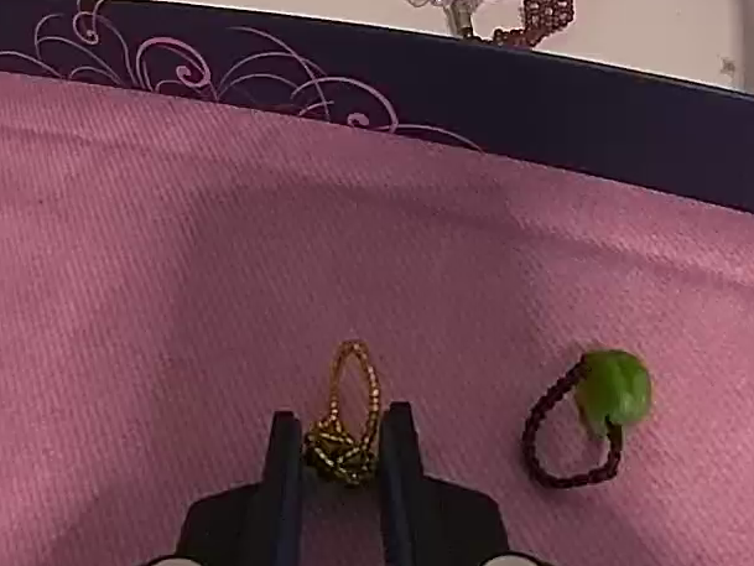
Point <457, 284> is 0mm above the table.
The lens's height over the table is 122mm.
